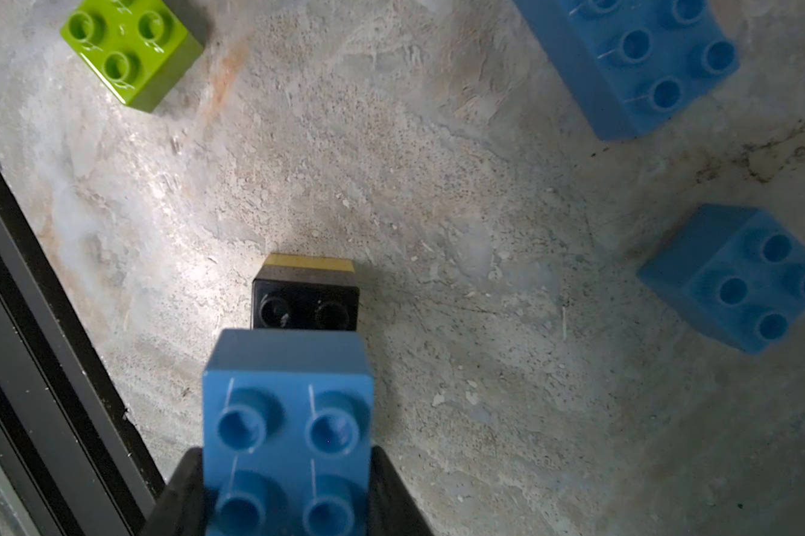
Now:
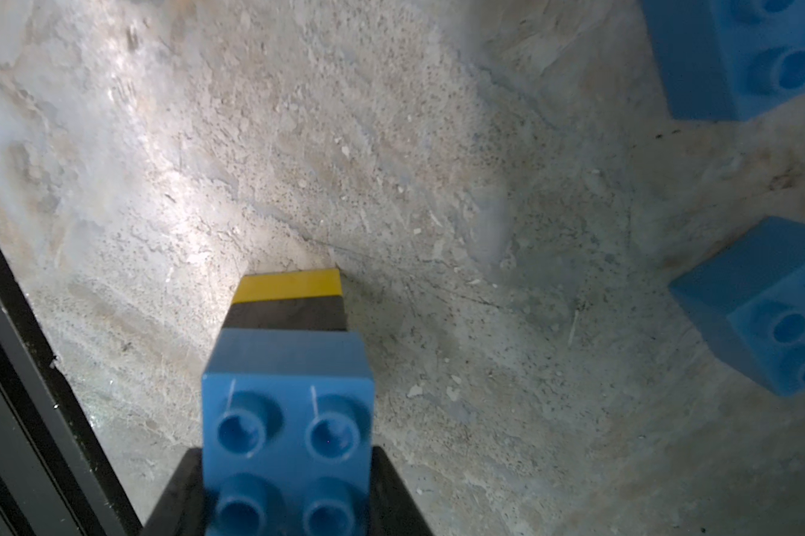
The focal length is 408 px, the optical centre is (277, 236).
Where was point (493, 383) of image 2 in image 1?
[506, 383]
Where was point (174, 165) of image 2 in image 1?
[213, 234]
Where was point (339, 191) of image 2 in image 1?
[345, 235]
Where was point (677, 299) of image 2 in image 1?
[647, 285]
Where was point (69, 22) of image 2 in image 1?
[128, 140]
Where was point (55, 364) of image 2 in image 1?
[126, 416]
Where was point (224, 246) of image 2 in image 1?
hidden
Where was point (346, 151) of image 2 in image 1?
[346, 203]
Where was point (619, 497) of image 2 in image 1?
[649, 481]
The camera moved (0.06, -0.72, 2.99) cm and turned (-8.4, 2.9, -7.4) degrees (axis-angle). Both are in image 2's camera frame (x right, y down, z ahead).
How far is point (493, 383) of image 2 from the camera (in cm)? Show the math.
Same point in image 1: (506, 383)
Lens distortion: small, but non-square pixels can throw off triangulation
Depth: about 13.9 cm
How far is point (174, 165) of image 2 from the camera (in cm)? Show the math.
Same point in image 1: (213, 234)
Lens distortion: small
Without the rotation = (213, 234) rotated by (8.4, -2.9, 7.4) degrees = (195, 164)
Parallax in x = 195 - 174 = 21 px
Pixels from centre = 195 - 277 = -82 px
Depth = (focal length * move right - pixels from centre * move ahead) / parallax = (408 * 0.06 - (-82) * 2.99) / 21 = (24.48 - (-245.18)) / 21 = 269.66 / 21 = 12.8 cm
